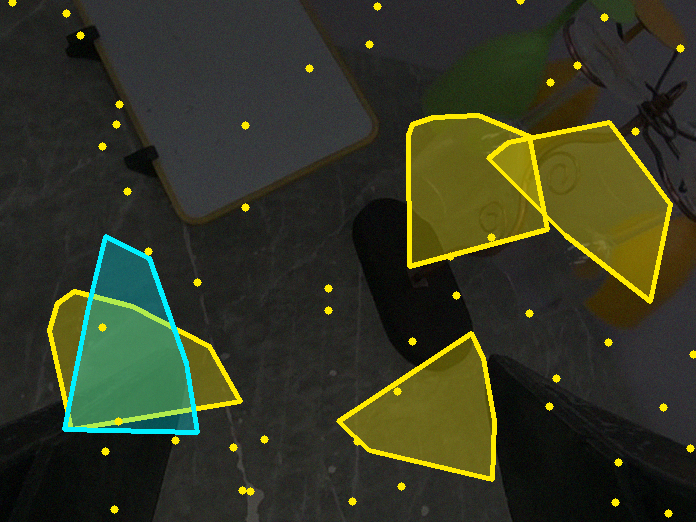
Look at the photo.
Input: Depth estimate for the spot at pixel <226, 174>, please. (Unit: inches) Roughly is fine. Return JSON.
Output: {"value_in": 21}
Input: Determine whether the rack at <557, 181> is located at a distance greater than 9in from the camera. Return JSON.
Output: {"value": true}
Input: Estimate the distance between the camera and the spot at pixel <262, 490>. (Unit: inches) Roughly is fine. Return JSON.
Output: {"value_in": 18}
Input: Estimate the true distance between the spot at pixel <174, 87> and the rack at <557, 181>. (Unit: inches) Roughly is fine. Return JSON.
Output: {"value_in": 15}
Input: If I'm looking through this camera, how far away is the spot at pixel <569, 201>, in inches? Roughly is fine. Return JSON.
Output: {"value_in": 35}
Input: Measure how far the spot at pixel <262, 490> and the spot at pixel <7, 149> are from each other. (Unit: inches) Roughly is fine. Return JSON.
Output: {"value_in": 15}
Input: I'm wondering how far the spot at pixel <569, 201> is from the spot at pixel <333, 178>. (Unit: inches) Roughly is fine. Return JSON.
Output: {"value_in": 16}
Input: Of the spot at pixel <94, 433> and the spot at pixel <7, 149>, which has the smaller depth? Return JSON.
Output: {"value": "spot at pixel <94, 433>"}
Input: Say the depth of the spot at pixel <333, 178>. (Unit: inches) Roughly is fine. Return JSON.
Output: {"value_in": 27}
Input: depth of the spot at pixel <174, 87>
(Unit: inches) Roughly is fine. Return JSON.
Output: {"value_in": 22}
